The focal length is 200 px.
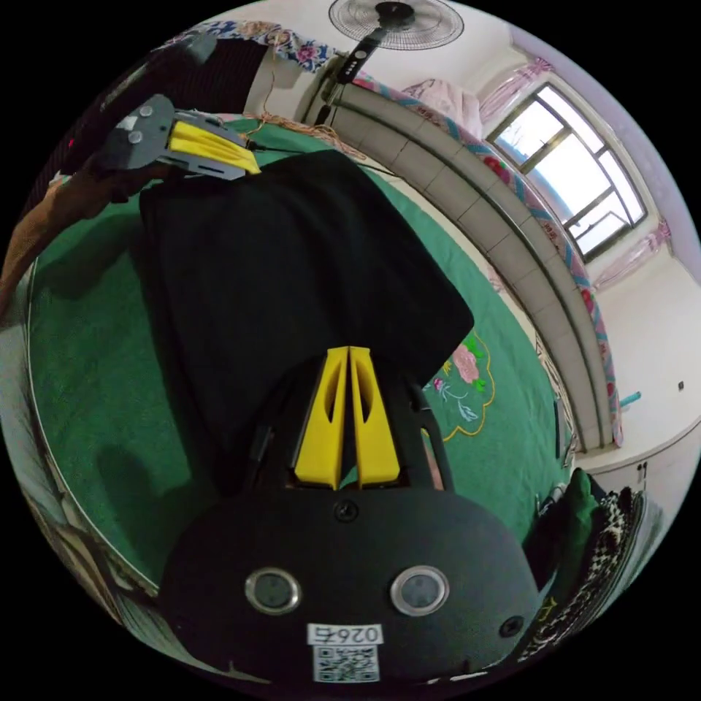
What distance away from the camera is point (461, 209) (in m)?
0.856

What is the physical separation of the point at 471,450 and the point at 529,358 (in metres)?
0.389

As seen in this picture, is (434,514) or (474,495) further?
(474,495)

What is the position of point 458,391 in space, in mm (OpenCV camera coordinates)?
(154, 53, 273)

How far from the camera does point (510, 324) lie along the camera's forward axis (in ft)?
1.468

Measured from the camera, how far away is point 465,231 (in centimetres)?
92.7

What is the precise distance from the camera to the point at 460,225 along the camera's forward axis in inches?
36.39

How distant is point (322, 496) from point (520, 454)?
446mm

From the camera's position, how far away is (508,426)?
0.995 feet

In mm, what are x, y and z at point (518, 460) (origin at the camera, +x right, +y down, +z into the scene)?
(321, 202, 287)

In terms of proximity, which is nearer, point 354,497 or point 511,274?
point 354,497

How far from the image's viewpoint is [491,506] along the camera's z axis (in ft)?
0.729

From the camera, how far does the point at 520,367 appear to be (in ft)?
1.309

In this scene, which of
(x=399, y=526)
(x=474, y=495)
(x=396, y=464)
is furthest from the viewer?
(x=474, y=495)

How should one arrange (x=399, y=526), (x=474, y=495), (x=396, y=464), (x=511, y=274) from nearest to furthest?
(x=399, y=526)
(x=396, y=464)
(x=474, y=495)
(x=511, y=274)

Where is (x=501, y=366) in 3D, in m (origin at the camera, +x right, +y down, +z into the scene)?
(0.307, 0.022, 0.358)

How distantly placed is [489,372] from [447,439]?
0.181m

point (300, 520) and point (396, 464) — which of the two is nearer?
point (300, 520)

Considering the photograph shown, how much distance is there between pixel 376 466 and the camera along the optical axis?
0.203 feet

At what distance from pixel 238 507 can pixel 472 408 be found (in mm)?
319

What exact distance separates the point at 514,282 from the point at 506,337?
0.870m

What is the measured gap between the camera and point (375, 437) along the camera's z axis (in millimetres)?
71

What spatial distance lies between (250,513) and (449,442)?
254 millimetres
